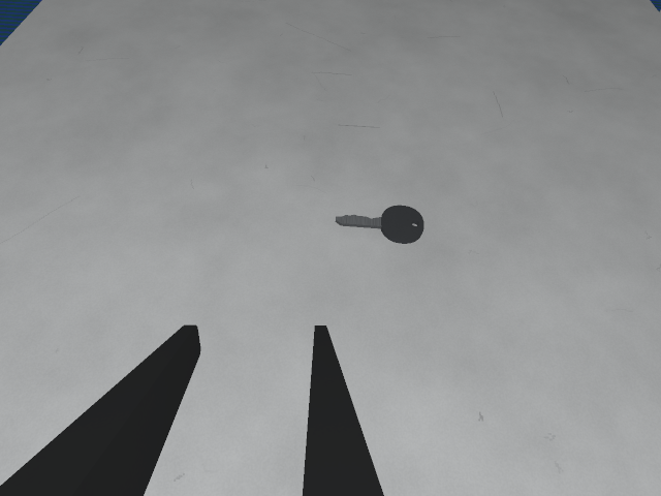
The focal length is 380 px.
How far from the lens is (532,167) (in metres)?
0.232

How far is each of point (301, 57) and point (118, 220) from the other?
0.588 ft

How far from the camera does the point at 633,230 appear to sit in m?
0.209

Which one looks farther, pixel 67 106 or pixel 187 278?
pixel 67 106

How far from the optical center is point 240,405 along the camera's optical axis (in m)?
0.155

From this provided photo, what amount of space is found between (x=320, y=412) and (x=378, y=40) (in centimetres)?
29.6

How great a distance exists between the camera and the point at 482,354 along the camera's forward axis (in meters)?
0.169

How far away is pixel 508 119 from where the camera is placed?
0.839 ft

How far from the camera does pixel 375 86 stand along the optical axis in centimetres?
27.0

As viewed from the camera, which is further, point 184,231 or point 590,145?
point 590,145

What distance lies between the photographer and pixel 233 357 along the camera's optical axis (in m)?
0.166

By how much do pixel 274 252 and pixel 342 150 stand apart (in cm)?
8.3

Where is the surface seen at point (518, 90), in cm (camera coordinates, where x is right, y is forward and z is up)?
(13.6, 27.3, 11.3)

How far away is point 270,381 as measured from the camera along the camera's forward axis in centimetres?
16.0

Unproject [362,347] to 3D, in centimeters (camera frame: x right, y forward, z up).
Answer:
(1.4, 16.9, -4.5)

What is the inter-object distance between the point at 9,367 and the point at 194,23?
0.905 feet

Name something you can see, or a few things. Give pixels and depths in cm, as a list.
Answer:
- key (390,223): 20.2 cm

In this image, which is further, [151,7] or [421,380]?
[151,7]
